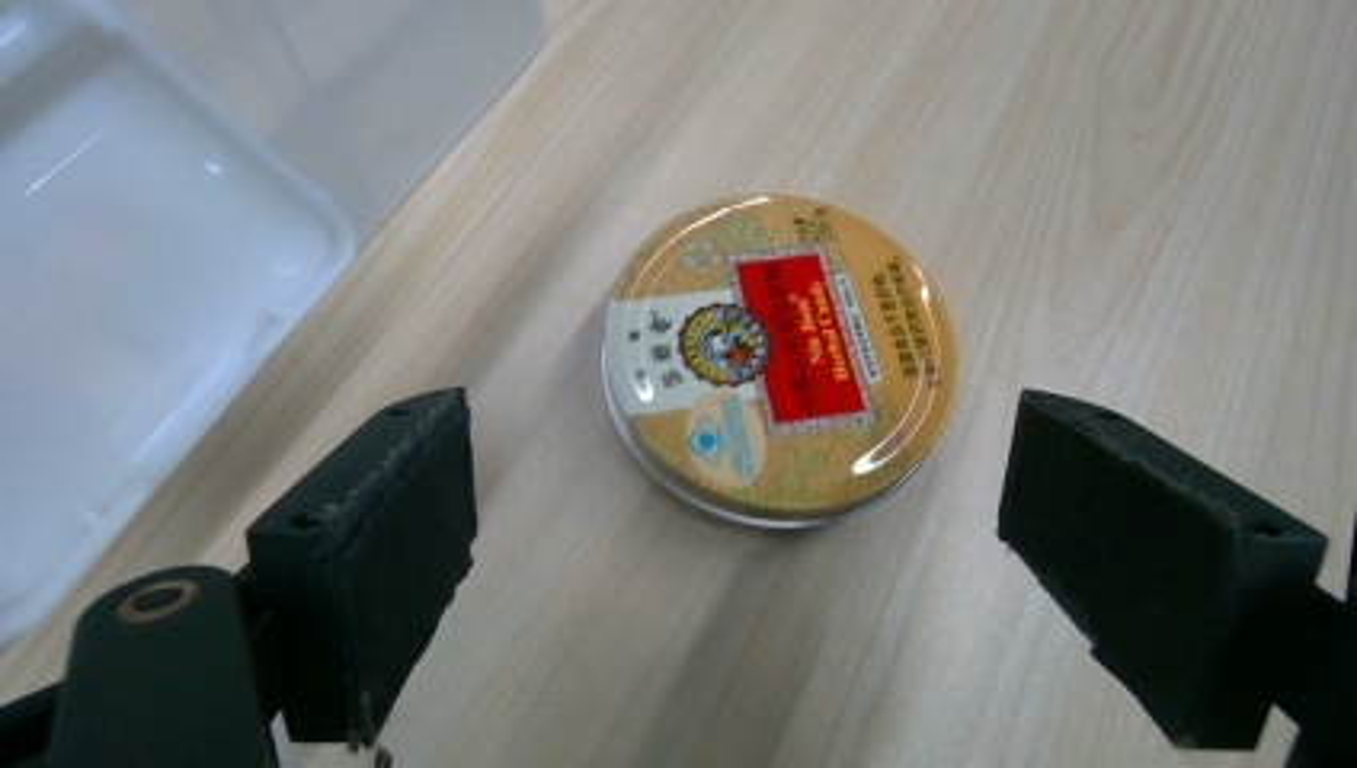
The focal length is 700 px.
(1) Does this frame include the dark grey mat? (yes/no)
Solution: No.
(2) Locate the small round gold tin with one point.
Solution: (779, 353)
